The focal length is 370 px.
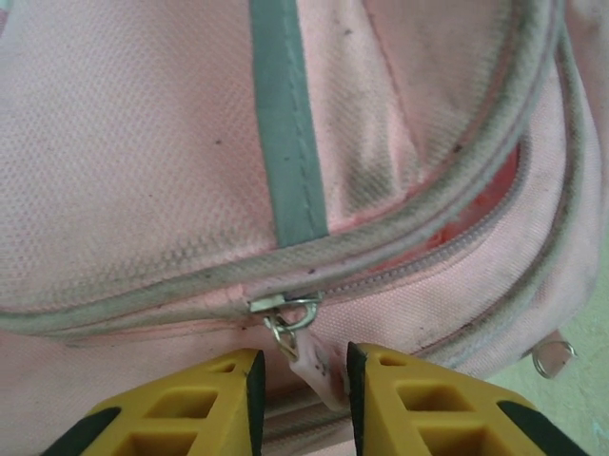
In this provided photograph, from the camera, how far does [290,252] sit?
0.233 ft

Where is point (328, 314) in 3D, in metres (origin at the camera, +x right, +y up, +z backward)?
(0.007, -0.023, -0.094)

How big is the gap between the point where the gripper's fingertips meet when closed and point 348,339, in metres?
0.013

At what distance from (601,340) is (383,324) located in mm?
165

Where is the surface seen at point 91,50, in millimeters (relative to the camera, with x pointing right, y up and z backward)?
(-50, 42, -88)

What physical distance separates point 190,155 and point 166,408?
0.171 ft

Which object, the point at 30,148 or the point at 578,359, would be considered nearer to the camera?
the point at 30,148

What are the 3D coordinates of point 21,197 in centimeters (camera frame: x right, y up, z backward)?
(-6.4, 0.7, -8.4)

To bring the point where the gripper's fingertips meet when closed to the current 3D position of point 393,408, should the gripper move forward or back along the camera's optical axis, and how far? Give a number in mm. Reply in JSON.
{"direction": "back", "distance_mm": 32}

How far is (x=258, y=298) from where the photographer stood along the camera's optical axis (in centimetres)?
7.4

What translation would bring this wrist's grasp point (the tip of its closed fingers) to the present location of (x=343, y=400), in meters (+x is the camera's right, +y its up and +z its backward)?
(0.010, -0.011, -0.001)

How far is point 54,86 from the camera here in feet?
0.287

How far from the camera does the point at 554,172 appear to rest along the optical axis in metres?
0.107

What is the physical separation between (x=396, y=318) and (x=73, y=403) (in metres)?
0.088

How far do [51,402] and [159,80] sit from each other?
8.8cm

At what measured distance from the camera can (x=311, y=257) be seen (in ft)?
0.232

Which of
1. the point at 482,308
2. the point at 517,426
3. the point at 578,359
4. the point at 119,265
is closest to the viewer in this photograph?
the point at 517,426

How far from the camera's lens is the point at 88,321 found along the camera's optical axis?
80 mm

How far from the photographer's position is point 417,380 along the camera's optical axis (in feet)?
0.234

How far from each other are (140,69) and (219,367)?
7.0 cm

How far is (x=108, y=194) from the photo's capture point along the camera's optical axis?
84mm

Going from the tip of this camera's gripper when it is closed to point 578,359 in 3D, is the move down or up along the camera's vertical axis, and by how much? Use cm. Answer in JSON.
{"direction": "down", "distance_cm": 3.4}

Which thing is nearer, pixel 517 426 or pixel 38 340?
pixel 517 426

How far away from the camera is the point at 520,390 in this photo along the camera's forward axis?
0.590 ft

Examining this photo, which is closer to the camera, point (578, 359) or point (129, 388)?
point (129, 388)

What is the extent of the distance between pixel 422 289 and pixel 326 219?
0.136 feet

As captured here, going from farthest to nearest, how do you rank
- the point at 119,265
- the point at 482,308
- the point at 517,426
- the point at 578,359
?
the point at 578,359 → the point at 482,308 → the point at 119,265 → the point at 517,426
